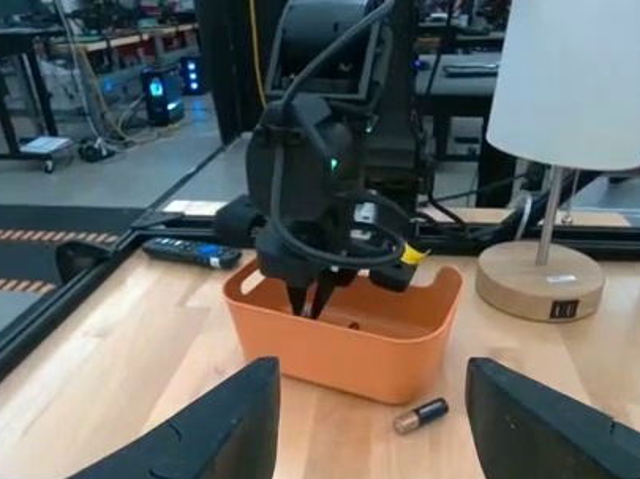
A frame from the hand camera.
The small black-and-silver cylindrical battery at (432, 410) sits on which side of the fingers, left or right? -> right
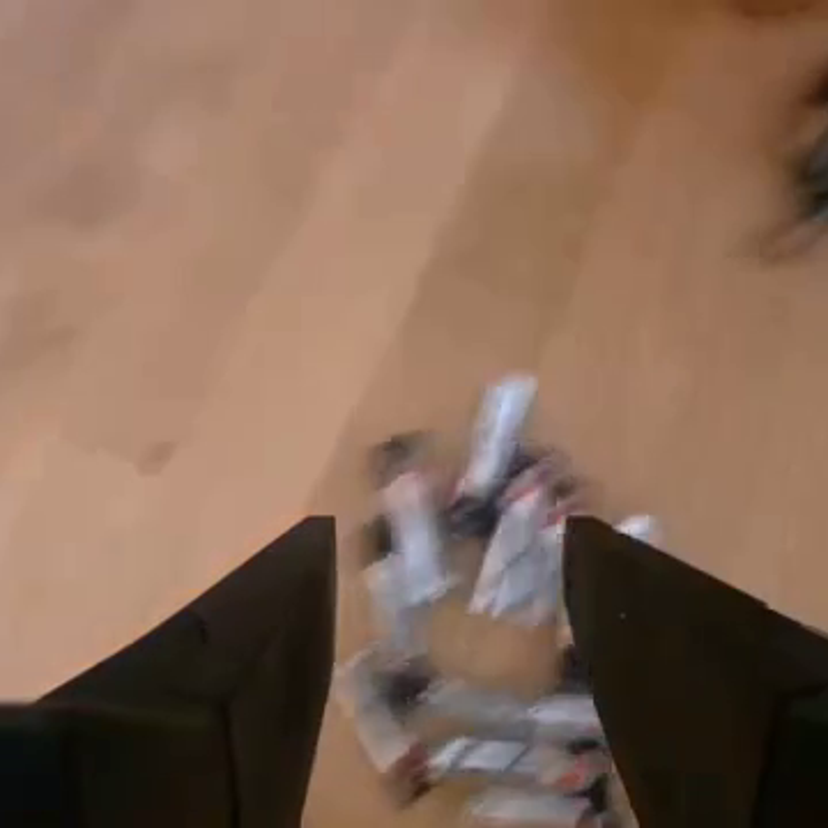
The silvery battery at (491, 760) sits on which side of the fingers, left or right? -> right
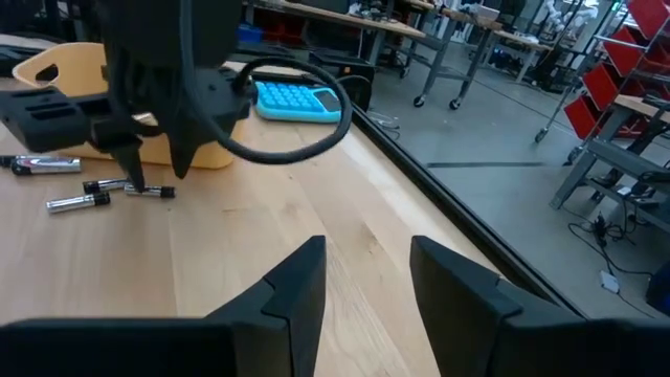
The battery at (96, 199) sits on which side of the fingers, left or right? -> left
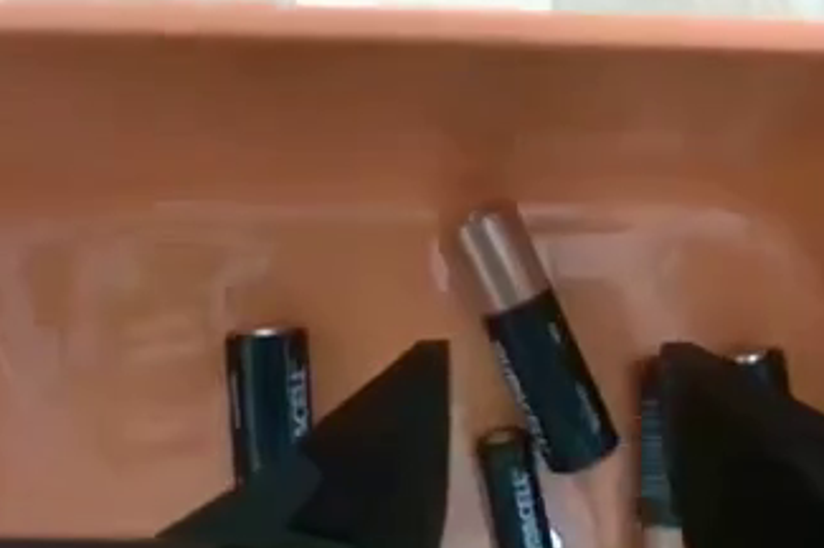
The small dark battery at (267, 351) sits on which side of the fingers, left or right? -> left
